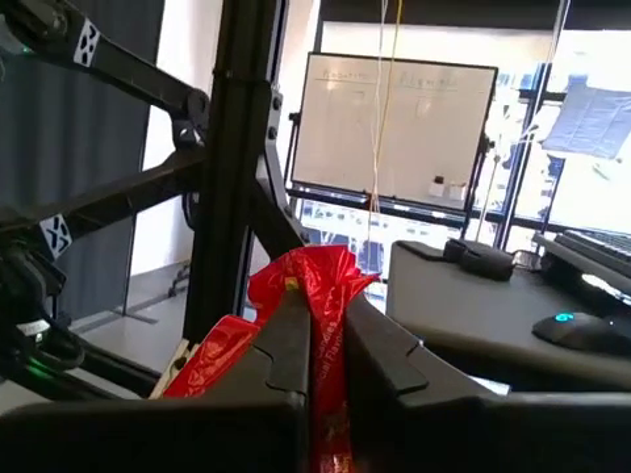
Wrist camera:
Of pixel (444, 271) and pixel (525, 365), the more remote from the camera is pixel (444, 271).
Of the two, pixel (494, 214) and pixel (250, 155), the farther is pixel (494, 214).
Between pixel (483, 317) and pixel (452, 171), the one lying at greater depth is pixel (452, 171).
The distance from the camera to pixel (178, 125) comes out to 47.4 cm.
Taking depth into account, pixel (178, 125) and pixel (525, 365) are 49.0 cm apart.
